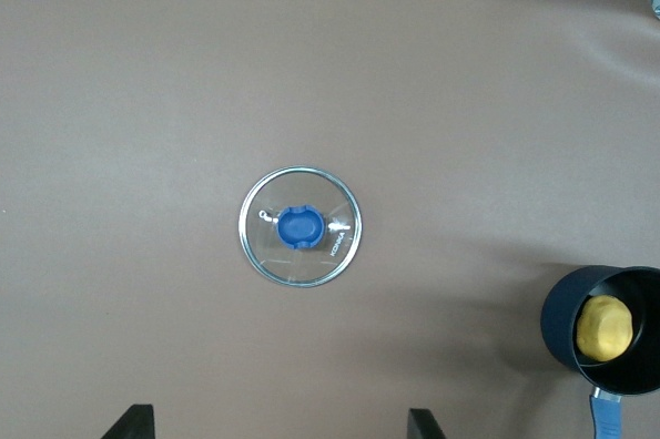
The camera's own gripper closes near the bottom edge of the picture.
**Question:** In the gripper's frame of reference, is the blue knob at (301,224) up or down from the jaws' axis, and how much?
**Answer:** up 87 millimeters

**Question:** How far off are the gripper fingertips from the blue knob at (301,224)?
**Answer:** 419 millimeters

